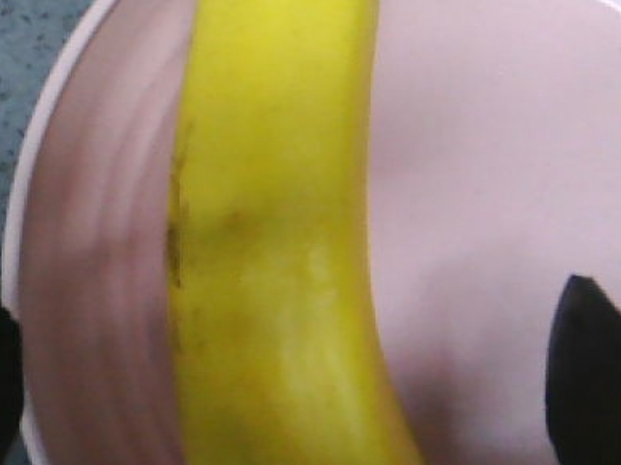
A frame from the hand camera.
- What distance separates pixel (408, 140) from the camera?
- 18.7 centimetres.
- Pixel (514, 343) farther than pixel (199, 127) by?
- Roughly 4.5 centimetres farther from the camera.
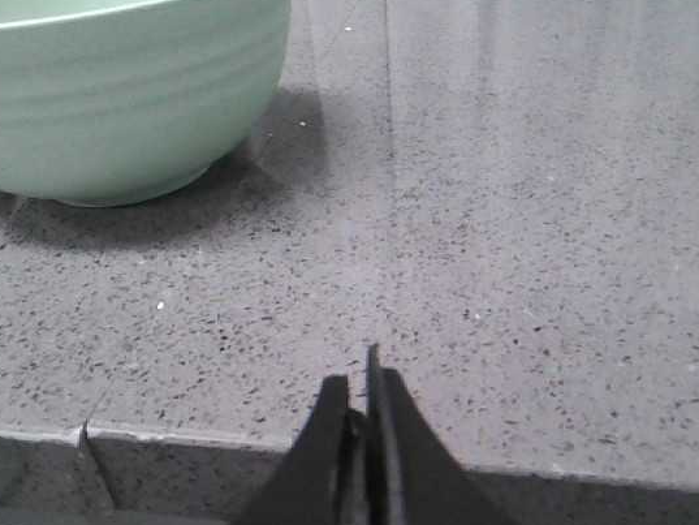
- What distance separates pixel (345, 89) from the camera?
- 41.4 centimetres.
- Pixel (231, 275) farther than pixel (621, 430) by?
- Roughly 7.3 centimetres farther from the camera.
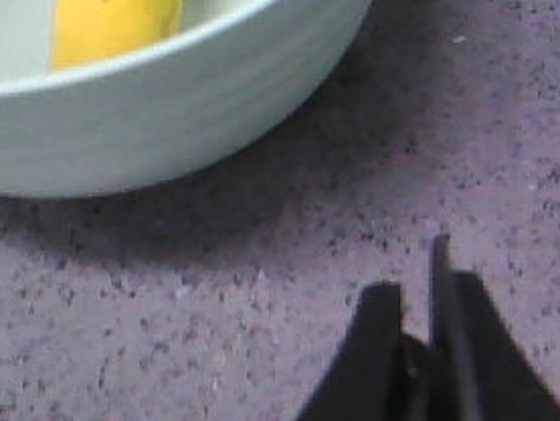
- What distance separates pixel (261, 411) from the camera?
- 27.5 centimetres.
